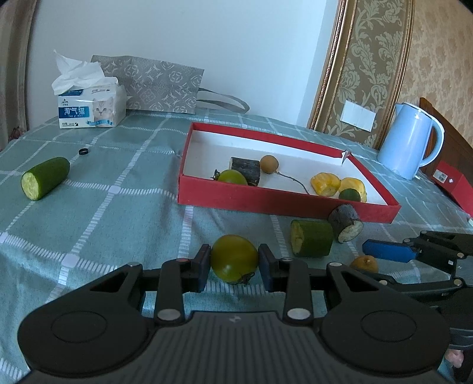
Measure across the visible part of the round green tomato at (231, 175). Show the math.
True span ≈ 2.7 cm
Opposite edges: (219, 174), (245, 178)
Span in the image = √((245 - 219)² + (178 - 174)²) = 26 px
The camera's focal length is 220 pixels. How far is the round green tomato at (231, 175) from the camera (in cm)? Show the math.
Depth = focal length · true span / span in the image = 220 · 2.7 / 26 = 22.8 cm
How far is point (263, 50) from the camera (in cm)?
69.7
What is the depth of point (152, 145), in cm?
32.9
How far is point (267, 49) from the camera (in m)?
0.694
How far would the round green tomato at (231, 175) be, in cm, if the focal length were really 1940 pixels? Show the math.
Depth = focal length · true span / span in the image = 1940 · 2.7 / 26 = 201.5 cm
